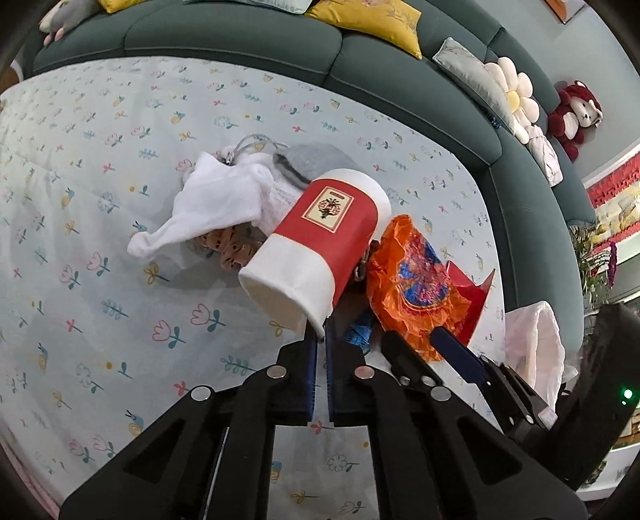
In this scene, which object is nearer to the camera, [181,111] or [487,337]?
[181,111]

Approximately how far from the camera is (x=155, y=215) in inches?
6.03

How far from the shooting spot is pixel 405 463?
40mm

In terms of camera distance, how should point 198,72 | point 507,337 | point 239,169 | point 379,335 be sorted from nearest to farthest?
point 239,169 → point 379,335 → point 198,72 → point 507,337

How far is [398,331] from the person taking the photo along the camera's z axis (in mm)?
156

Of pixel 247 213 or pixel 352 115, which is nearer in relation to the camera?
pixel 247 213

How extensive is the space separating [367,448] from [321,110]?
347mm

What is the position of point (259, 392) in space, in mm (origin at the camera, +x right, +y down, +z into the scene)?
(-19, 41, 67)

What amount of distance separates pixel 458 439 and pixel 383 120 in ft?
1.17

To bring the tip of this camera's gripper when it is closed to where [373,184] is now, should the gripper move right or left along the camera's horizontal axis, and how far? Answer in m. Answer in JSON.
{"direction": "right", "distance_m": 0.028}

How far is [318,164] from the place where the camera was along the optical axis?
0.581 ft

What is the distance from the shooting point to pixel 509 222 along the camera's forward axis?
61.9 centimetres

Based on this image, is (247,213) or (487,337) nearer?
(247,213)

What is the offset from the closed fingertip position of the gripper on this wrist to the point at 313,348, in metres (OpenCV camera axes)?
(-0.003, 0.001, -0.036)

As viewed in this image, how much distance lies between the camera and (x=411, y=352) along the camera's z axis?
0.12 m

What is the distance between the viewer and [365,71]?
534mm

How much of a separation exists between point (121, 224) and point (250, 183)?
0.361 ft

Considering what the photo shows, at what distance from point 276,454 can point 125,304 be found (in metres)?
0.14

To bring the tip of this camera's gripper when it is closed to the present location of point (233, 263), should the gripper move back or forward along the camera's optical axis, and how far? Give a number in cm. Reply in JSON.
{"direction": "forward", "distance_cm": 2.3}

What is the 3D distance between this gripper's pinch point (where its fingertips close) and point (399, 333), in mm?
52

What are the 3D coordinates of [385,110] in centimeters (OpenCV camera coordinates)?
(19.5, -45.2, 62.9)

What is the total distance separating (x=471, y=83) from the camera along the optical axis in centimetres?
60.2

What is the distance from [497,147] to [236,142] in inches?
37.44

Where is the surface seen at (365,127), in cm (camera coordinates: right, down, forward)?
(5.6, -16.7, 27.6)

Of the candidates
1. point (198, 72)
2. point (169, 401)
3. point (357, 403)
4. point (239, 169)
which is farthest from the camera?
point (198, 72)

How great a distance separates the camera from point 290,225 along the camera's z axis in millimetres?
101

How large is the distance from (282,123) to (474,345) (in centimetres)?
31.8
